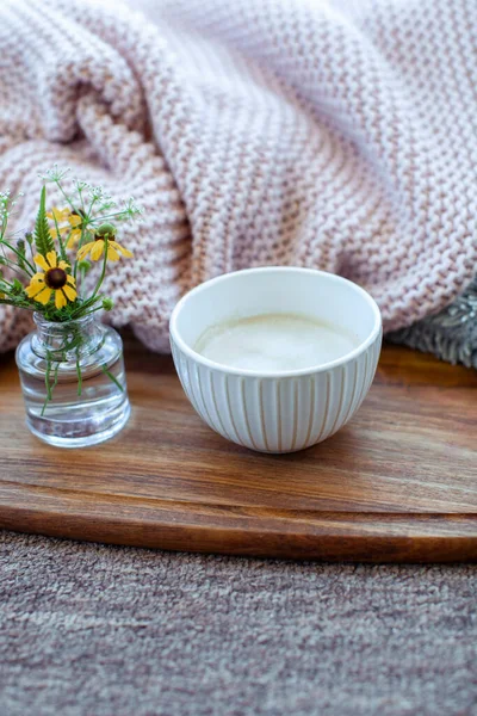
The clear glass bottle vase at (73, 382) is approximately 2 in in width.
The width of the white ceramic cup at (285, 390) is 4 in.
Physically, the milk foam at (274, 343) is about 4 in in length.
